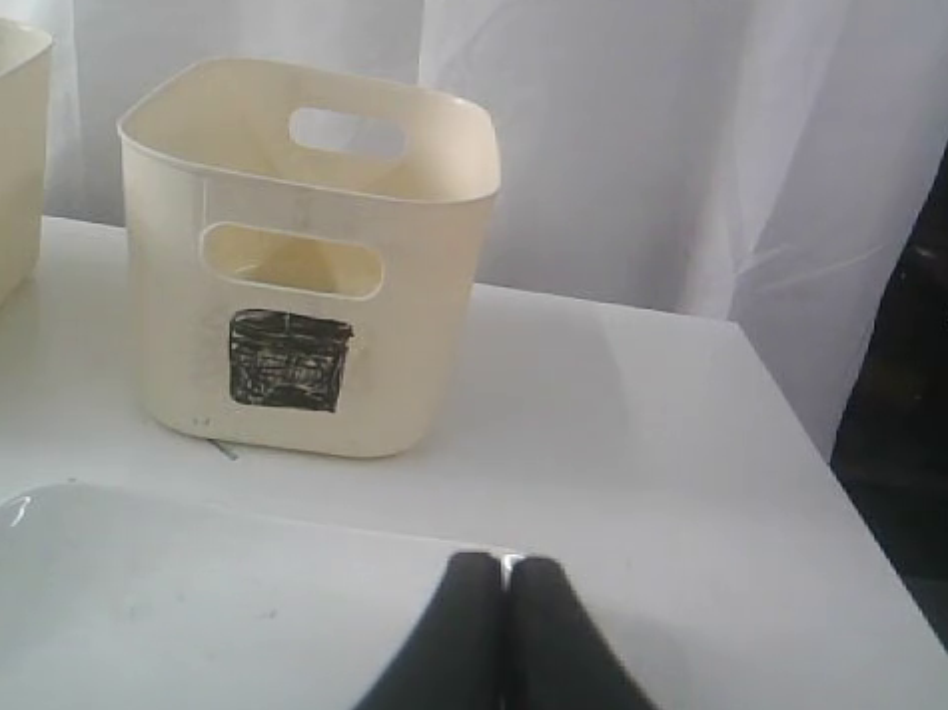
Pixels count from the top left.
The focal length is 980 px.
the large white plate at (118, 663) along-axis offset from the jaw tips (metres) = 0.213
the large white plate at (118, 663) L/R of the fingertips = left
